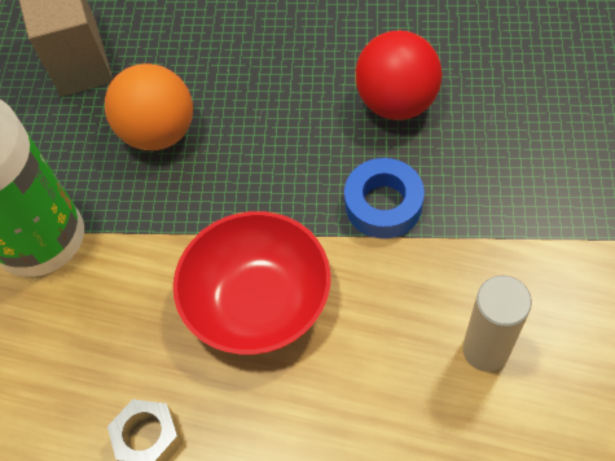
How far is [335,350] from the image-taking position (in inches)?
21.49

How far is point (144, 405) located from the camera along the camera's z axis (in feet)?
1.694

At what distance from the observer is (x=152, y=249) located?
23.39 inches

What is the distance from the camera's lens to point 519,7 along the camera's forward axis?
68.3cm

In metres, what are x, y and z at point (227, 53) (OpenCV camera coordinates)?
(-0.066, -0.147, 0.678)

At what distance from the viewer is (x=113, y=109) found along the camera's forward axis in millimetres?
592

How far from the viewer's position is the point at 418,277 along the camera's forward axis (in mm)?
567

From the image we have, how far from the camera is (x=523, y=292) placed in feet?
1.525

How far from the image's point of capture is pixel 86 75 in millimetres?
655

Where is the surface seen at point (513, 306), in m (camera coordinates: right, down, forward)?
(0.121, 0.045, 0.461)

